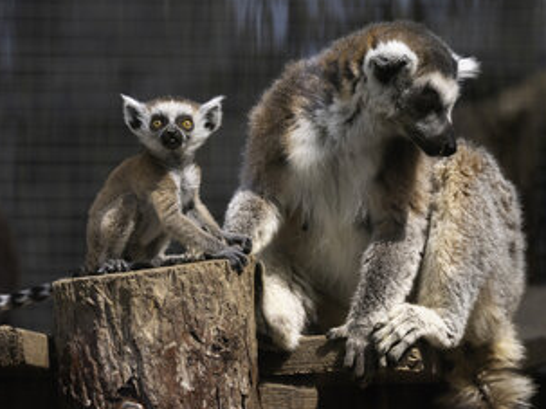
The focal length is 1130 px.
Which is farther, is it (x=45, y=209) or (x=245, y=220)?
(x=45, y=209)

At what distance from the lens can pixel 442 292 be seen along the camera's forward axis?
3.09 meters

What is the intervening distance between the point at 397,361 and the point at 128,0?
9.55 feet

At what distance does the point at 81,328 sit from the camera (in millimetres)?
2570

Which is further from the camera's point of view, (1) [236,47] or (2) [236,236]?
(1) [236,47]

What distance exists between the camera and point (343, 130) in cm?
318

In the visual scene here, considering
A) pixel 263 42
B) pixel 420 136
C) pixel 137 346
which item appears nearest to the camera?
pixel 137 346

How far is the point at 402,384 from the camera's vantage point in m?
3.29

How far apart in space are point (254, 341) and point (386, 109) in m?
0.80

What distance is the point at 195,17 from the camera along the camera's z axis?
17.3 ft

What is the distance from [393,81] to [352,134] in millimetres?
188

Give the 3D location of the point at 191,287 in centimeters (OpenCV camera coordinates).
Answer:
(-19, 19, 259)

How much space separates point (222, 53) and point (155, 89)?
352mm

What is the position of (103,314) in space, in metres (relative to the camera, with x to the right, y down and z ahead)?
(-0.38, 0.25, 2.55)

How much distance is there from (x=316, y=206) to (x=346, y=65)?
1.36 ft

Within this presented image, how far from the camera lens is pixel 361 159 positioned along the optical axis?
10.5 feet

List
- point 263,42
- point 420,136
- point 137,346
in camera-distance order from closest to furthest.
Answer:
point 137,346
point 420,136
point 263,42

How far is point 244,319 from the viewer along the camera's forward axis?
8.80 ft

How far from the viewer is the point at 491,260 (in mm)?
3218

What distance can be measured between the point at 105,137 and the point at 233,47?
725mm

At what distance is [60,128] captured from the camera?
205 inches

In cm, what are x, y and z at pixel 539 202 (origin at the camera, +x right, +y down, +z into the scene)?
(125, -1, 530)
